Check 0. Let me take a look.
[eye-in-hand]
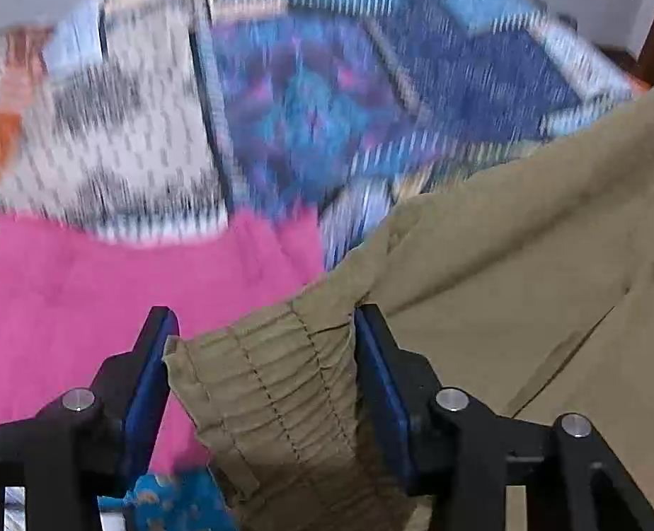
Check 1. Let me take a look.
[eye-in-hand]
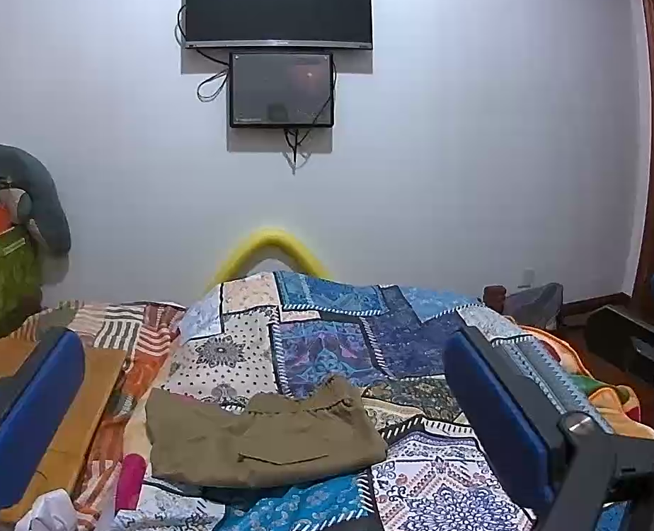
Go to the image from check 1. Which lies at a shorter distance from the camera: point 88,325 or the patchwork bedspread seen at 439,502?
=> the patchwork bedspread seen at 439,502
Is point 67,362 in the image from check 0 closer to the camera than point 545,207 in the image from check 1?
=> yes
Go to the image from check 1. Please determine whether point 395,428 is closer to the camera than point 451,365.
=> no
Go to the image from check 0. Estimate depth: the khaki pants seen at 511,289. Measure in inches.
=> 6.3 inches
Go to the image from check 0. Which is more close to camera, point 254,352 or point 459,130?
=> point 254,352
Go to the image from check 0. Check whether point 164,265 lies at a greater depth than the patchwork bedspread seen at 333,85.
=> no
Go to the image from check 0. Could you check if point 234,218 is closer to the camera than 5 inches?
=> no
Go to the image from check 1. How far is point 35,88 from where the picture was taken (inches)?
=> 53.5 inches
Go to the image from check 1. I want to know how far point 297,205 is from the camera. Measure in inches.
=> 66.9 inches
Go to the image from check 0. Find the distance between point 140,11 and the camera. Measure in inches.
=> 14.9 inches
